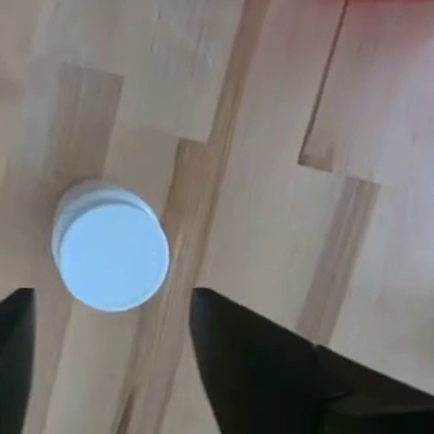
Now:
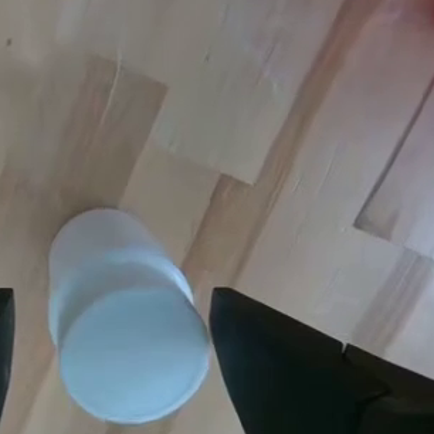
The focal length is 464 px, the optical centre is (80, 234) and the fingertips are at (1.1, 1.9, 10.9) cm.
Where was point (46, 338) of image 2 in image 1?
[62, 292]
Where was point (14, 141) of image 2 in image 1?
[12, 139]
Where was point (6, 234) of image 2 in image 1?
[15, 214]
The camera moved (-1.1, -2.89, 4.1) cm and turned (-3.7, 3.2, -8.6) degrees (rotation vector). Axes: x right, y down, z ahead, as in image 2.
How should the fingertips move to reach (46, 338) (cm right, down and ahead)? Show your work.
Same point in image 1: (62, 292)
Lens distortion: small
Corrected for the turn = (62, 292) rotated by (3.7, -3.2, 8.6) degrees = (30, 257)
Disparity in y = 257 - 338 = -81 px
Pixels from centre = 257 - 234 = 23 px
Depth = (focal length * move down - pixels from centre * move ahead) / disparity = (464 * (-2.89) - 23 * 4.1) / (-81) = (-1340.96 - 94.3) / (-81) = -1435.26 / (-81) = 17.7 cm
Right of the camera = (x - centre x) * depth / focal length = (46 - 80) * 17.7 / 464 = -1.3 cm
Down from the camera = (y - centre y) * depth / focal length = (338 - 234) * 17.7 / 464 = 4.0 cm
Offset = (right, down, depth) - fingertips = (-1.3, 4.0, 17.7) - (1.1, 1.9, 10.9) = (-2.4, 2.1, 6.8) cm
Between the fingers? no
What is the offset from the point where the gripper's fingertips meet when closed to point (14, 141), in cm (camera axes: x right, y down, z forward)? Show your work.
Same point in image 1: (12, 139)
Lens distortion: small
Corrected for the turn = (12, 139) rotated by (3.7, -3.2, 8.6) degrees = (2, 95)
Disparity in y = 95 - 141 = -46 px
Pixels from centre = 95 - 234 = -139 px
Depth = (focal length * move down - pixels from centre * move ahead) / disparity = (464 * (-2.89) - (-139) * 4.1) / (-46) = (-1340.96 - (-569.9)) / (-46) = -771.06 / (-46) = 16.8 cm
Right of the camera = (x - centre x) * depth / focal length = (14 - 80) * 16.8 / 464 = -2.4 cm
Down from the camera = (y - centre y) * depth / focal length = (141 - 234) * 16.8 / 464 = -3.4 cm
Offset = (right, down, depth) - fingertips = (-2.4, -3.4, 16.8) - (1.1, 1.9, 10.9) = (-3.5, -5.3, 5.9) cm
Between the fingers? no
